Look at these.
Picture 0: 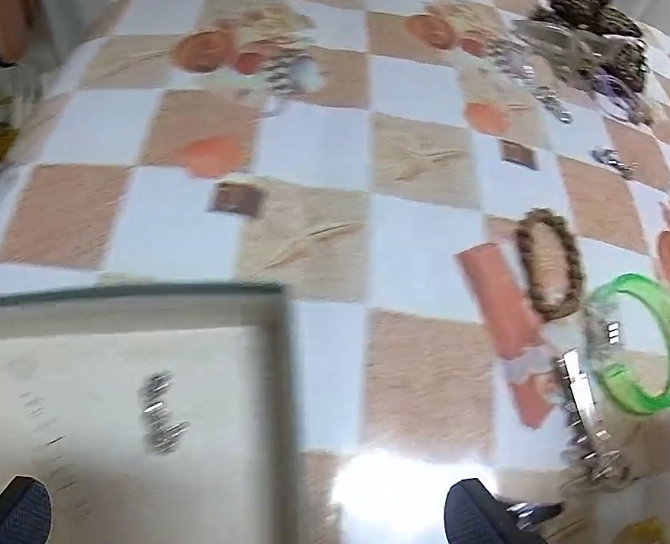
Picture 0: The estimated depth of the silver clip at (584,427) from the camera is 20 centimetres.
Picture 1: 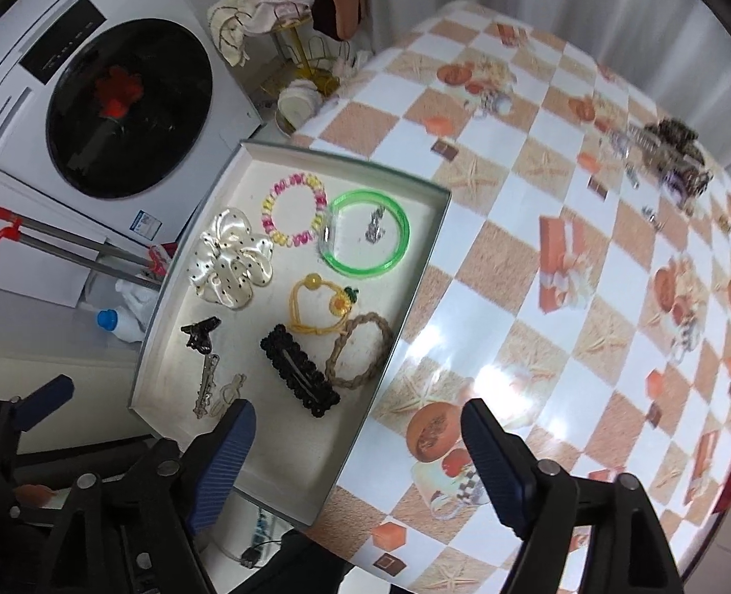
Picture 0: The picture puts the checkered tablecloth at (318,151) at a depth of 26 centimetres.
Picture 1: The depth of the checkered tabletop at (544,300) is 24 centimetres.
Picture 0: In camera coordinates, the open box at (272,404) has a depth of 18 centimetres.
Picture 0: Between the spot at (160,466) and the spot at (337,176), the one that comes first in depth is the spot at (160,466).
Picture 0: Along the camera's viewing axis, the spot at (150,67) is 28 centimetres out.
